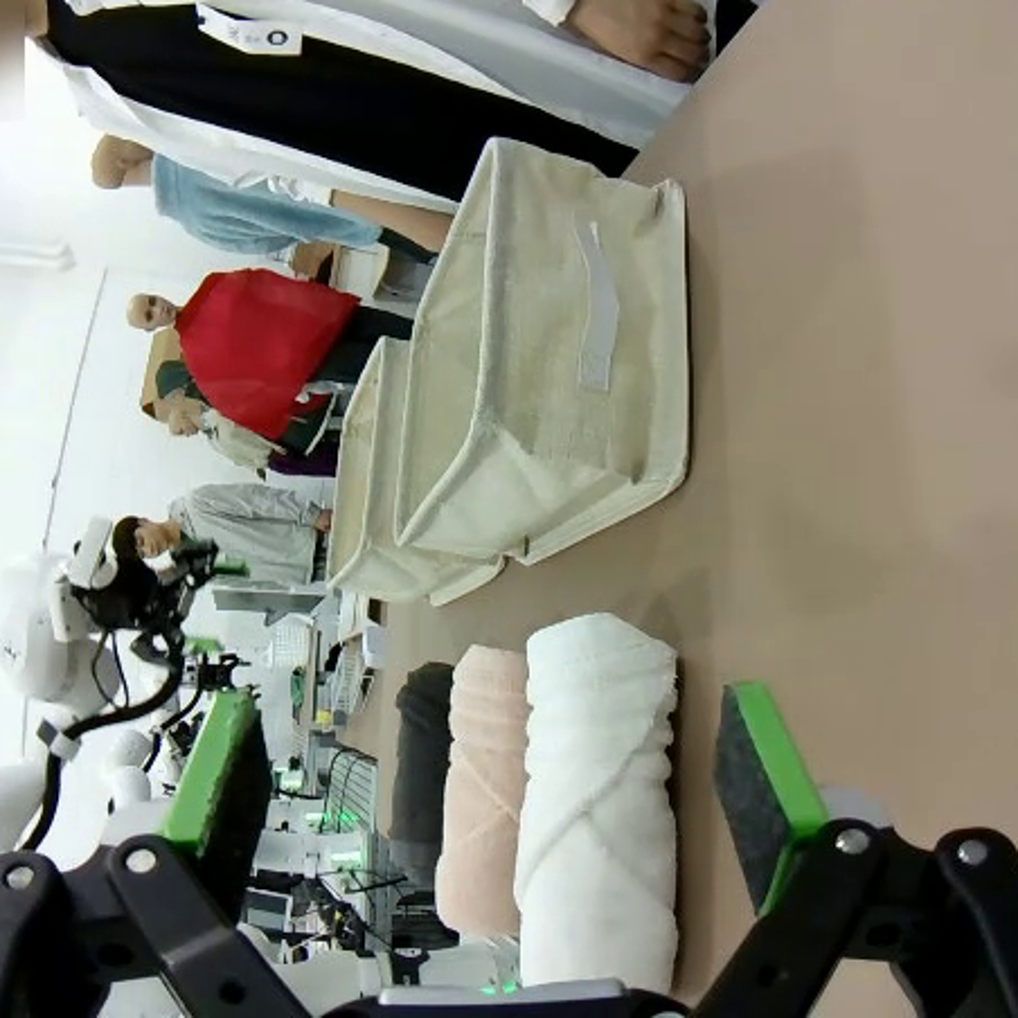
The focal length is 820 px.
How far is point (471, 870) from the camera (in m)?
0.55
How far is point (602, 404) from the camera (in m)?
0.46
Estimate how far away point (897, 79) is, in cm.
32.2
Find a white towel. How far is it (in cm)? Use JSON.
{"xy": [595, 805], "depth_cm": 39.1}
